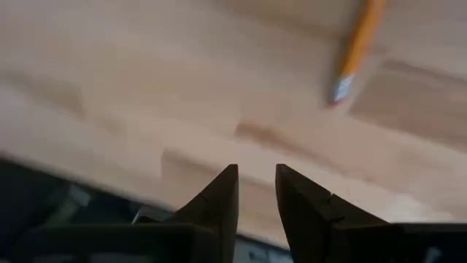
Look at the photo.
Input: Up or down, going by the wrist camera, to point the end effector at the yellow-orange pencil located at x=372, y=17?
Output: Up.
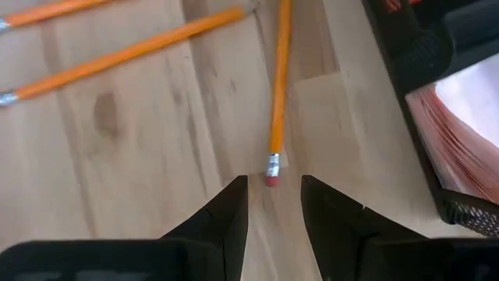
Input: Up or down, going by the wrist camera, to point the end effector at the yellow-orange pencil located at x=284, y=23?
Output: Up.
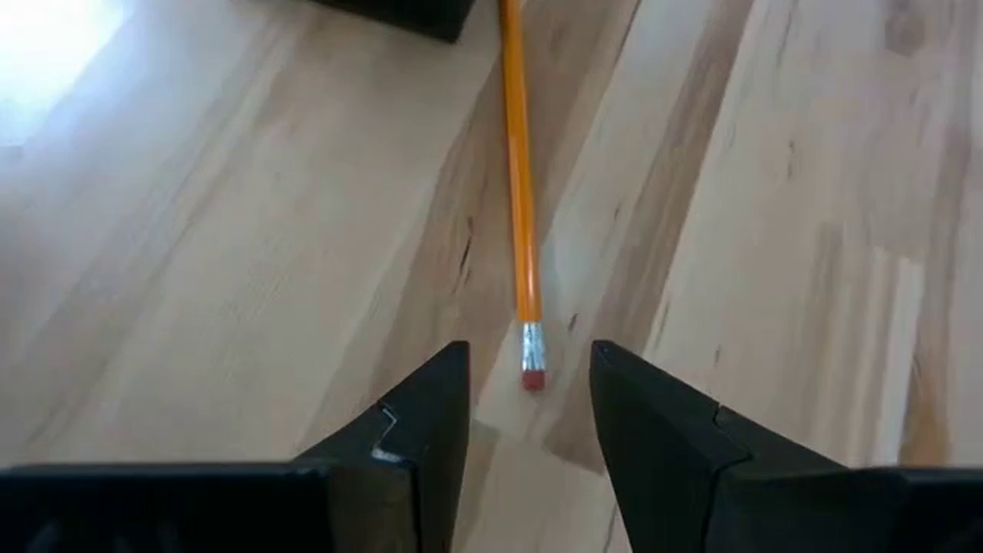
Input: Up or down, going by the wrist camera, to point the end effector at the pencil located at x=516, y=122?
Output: Up.
